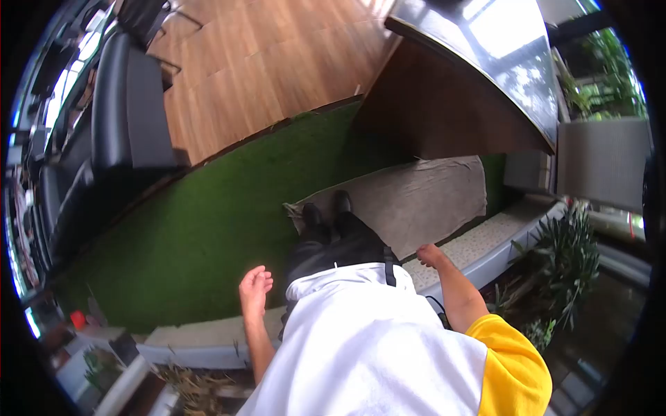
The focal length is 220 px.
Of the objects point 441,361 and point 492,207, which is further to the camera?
point 492,207

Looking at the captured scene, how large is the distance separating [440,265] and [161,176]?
1.640m

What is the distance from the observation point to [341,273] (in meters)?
0.484

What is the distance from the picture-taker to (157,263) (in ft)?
4.109

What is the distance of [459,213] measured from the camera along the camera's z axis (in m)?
1.370

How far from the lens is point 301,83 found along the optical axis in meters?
1.176

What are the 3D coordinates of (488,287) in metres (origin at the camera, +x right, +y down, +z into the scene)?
(0.986, 0.552, 1.029)

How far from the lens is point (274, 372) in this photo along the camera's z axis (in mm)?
222

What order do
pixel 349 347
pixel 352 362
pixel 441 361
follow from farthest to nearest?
pixel 349 347
pixel 352 362
pixel 441 361

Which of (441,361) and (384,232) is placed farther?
(384,232)

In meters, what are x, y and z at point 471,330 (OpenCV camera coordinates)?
(0.201, 0.190, 0.226)

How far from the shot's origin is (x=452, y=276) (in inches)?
17.11

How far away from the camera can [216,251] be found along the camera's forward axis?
126.6cm

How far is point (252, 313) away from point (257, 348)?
0.082 m

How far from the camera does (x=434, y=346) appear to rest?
0.185 metres

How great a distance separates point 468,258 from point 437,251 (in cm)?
75.1

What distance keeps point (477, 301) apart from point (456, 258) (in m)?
0.972

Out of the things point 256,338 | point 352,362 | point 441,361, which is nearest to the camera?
point 441,361

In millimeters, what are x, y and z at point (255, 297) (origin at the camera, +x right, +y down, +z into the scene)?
(-178, 216, 425)

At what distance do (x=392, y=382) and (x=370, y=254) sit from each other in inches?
16.21

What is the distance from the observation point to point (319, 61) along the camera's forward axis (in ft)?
3.824

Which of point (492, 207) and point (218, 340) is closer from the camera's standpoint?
point (218, 340)

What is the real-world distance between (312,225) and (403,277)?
2.696 feet
